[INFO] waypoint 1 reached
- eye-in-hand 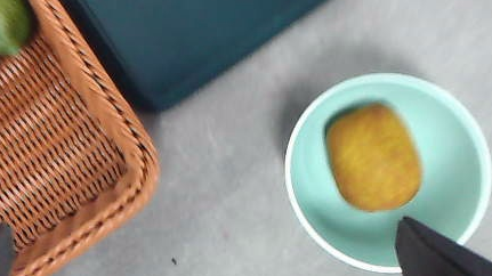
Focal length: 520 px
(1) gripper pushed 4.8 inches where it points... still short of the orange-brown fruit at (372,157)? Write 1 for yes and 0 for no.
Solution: 1
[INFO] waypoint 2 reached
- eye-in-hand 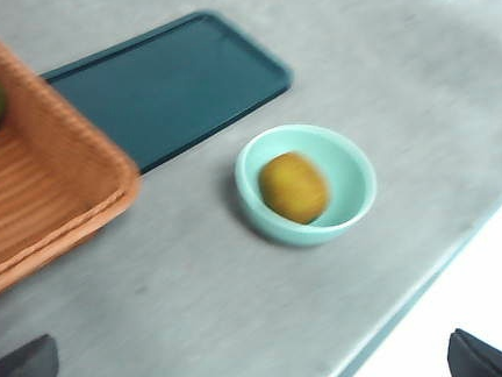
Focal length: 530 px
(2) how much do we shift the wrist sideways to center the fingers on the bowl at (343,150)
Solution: Right 3.2 inches
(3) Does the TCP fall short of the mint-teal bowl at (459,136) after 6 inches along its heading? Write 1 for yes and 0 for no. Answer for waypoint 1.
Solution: 1
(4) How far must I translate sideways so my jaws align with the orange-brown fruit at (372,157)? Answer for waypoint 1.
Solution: Right 4.1 inches
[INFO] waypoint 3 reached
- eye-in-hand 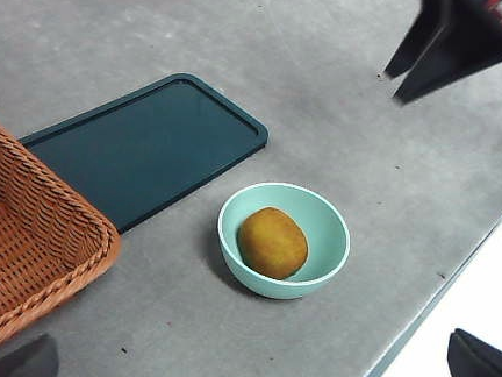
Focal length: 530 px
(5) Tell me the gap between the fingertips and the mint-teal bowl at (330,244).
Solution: 15.1 inches
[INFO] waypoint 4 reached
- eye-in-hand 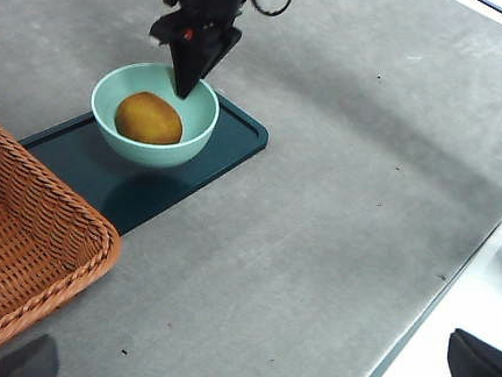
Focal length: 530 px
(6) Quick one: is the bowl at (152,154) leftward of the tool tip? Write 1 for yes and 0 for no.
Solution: 1
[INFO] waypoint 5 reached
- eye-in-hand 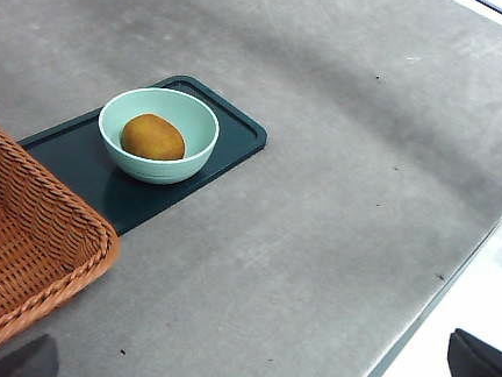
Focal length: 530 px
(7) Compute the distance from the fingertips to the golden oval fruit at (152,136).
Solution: 17.3 inches
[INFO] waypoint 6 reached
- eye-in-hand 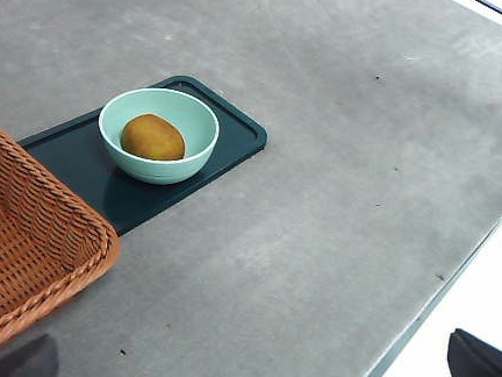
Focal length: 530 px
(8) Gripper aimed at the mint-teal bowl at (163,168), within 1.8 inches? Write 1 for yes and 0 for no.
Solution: 0
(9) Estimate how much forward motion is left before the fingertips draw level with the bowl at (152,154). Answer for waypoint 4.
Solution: 15.3 inches
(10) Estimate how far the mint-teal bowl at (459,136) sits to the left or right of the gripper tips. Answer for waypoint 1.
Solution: Right 6.4 inches
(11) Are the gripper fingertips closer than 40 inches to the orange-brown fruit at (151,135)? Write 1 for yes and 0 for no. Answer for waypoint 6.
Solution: 1
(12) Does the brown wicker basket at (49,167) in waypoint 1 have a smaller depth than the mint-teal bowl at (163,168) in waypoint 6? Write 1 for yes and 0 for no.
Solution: 1
